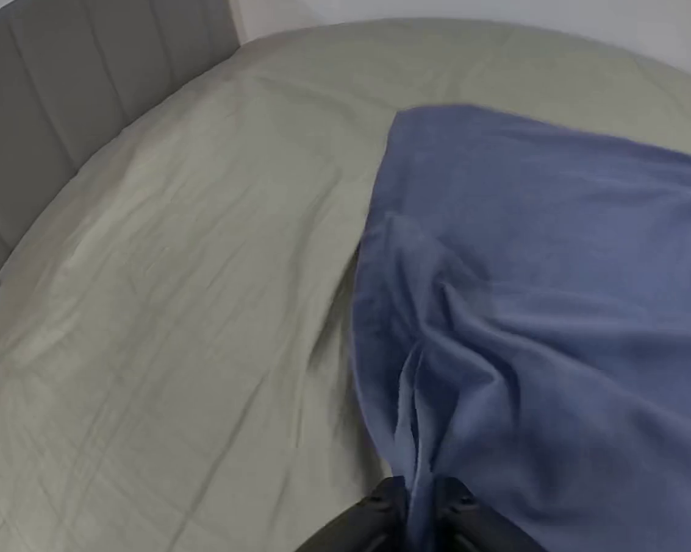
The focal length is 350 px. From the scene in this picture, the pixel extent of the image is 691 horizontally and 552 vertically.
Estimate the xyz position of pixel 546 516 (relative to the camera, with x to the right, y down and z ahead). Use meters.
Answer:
(0.072, 0.089, 0.091)

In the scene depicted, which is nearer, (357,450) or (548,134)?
(357,450)

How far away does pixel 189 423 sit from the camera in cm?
14.7

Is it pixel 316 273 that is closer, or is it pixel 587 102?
pixel 316 273

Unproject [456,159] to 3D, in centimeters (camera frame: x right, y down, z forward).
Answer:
(7.5, -8.5, 23.1)

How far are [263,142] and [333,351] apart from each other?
0.233 metres

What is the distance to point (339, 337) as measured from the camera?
15.8cm

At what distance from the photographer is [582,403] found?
10.8cm

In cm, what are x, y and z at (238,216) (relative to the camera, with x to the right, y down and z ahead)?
(-7.6, -4.2, 23.8)

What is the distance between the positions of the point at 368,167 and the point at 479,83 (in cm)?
21.6

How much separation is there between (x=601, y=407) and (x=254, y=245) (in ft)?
0.672

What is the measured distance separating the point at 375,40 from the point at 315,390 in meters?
0.644

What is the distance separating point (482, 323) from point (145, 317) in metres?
0.195

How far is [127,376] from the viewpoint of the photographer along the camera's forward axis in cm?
17.3

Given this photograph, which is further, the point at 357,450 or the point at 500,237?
the point at 500,237

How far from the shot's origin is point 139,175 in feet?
1.123

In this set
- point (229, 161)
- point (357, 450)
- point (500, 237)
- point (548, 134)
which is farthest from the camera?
point (229, 161)

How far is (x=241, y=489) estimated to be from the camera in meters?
0.123

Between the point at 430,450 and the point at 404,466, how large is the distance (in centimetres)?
1.2

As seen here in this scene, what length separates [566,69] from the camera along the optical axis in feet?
1.267

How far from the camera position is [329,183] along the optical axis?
0.240 metres

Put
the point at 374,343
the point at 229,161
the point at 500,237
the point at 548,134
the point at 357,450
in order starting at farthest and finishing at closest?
the point at 229,161 > the point at 548,134 > the point at 500,237 > the point at 374,343 > the point at 357,450

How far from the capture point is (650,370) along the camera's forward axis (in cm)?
11.2
